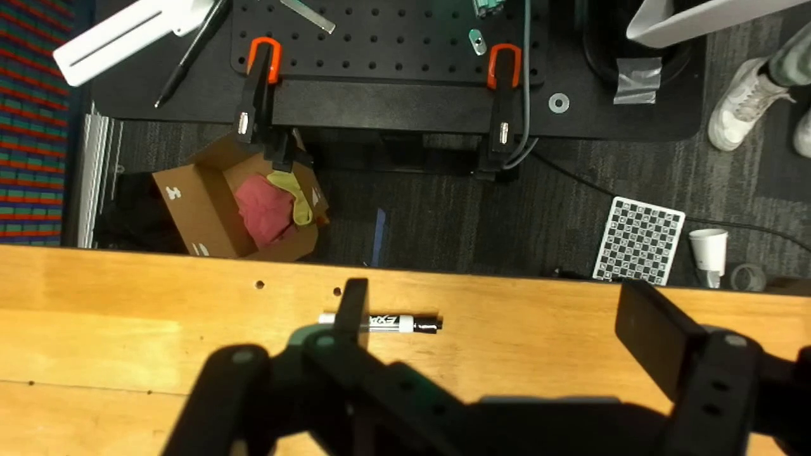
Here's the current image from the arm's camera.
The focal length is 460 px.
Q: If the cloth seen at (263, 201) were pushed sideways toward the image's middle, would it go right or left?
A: right
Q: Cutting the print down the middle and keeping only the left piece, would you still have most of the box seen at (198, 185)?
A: yes
